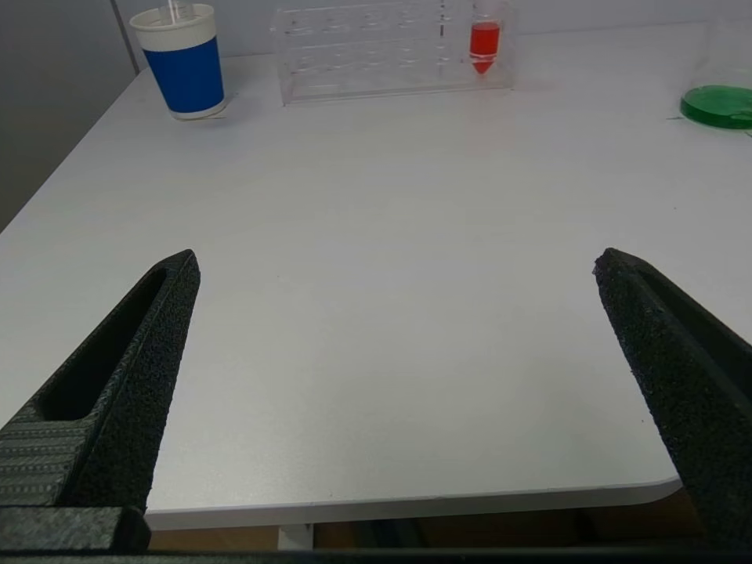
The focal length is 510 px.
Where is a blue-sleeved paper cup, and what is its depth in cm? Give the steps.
Position in the image: (178, 44)
Opposite edges: (149, 66), (219, 57)
Size in the image = sqrt((219 - 149)^2 + (66 - 57)^2) = 71 px
Real size ≈ 6.6 cm
Depth = focal length * real size / size in the image = 510 * 6.6 / 71 = 47.4 cm
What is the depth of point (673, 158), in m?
0.401
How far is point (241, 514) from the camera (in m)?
0.216
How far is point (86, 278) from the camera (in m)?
0.336
